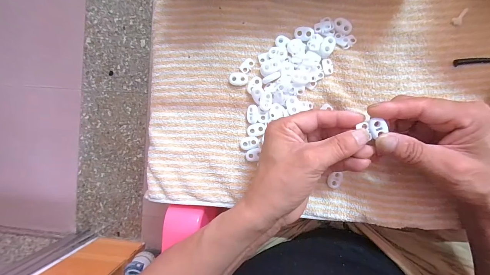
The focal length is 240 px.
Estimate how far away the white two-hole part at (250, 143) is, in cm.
29.1
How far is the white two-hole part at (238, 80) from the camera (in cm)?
29.2
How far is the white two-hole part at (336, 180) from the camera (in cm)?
28.0
